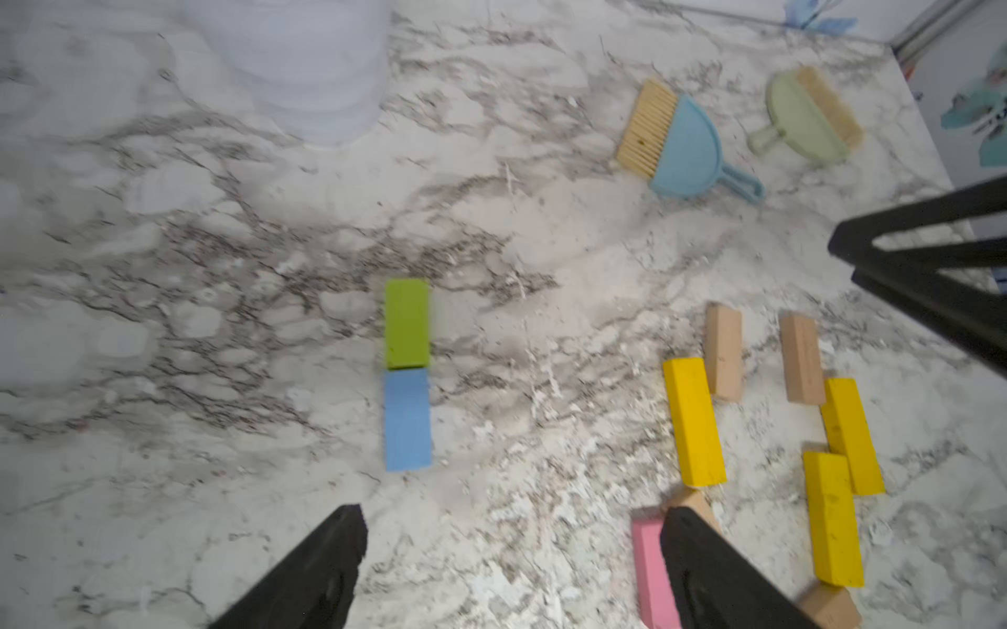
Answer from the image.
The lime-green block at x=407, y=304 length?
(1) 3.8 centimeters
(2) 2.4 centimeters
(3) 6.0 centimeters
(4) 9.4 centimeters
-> 3
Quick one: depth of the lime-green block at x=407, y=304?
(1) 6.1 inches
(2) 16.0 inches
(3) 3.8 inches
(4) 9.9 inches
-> 4
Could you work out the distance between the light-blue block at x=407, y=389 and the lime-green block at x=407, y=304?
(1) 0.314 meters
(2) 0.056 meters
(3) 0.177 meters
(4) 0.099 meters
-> 2
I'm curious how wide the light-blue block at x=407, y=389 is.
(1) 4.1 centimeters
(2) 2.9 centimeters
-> 2
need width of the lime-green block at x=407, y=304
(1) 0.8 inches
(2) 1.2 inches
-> 2
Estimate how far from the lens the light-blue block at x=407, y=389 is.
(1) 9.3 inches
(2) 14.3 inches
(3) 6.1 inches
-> 1
